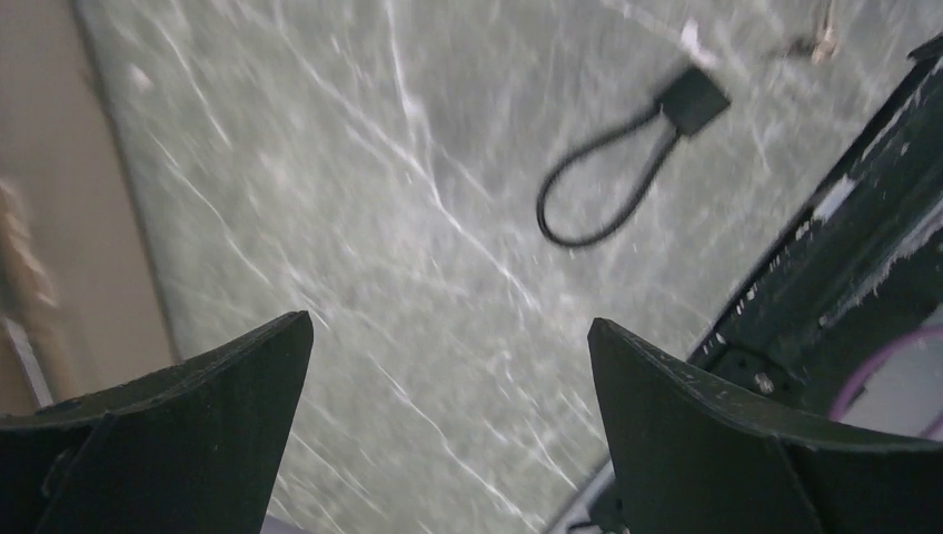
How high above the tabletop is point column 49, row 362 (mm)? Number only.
111
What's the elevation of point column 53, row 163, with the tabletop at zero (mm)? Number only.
68
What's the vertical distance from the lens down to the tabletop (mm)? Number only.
329
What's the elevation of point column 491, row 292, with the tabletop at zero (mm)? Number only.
0
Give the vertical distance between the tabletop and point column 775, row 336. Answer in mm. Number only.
0
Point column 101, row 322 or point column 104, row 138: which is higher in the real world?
point column 101, row 322
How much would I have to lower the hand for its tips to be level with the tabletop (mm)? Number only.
196
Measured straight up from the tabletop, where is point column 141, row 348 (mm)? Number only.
41
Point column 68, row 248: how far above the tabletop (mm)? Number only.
79
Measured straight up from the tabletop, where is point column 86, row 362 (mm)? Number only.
92
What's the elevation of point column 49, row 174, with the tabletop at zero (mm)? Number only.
74
